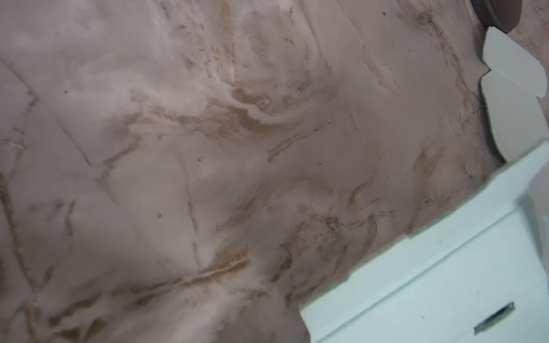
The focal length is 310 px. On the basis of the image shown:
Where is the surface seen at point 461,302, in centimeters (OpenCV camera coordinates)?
(7.3, 5.0, 13.5)

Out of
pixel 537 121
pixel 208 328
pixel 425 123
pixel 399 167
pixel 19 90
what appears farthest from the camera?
pixel 537 121

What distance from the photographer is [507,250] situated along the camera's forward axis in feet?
0.449

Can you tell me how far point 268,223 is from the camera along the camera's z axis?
5.78 inches

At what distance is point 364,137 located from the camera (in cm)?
20.9

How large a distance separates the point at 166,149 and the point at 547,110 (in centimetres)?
56.0

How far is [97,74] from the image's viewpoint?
0.106m

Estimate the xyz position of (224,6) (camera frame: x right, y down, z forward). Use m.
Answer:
(-0.025, -0.072, 0.151)

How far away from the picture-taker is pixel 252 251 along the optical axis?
5.44 inches

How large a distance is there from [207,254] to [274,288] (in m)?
0.038

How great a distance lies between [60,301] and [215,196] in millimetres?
67

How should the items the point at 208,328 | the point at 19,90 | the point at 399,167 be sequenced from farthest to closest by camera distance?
the point at 399,167 → the point at 208,328 → the point at 19,90

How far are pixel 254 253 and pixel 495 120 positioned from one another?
317 mm

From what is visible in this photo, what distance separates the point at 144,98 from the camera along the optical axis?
116mm

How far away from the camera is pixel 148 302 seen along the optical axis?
104mm

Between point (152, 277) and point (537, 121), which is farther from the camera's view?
point (537, 121)

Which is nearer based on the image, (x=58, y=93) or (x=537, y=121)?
(x=58, y=93)

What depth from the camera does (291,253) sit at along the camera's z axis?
0.153 metres

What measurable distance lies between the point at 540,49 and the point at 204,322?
23.73 inches

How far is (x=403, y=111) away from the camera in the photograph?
245mm

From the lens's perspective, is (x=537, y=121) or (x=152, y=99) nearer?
(x=152, y=99)

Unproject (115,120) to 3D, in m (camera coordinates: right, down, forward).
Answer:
(-0.059, -0.018, 0.108)

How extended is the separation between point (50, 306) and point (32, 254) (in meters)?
0.016
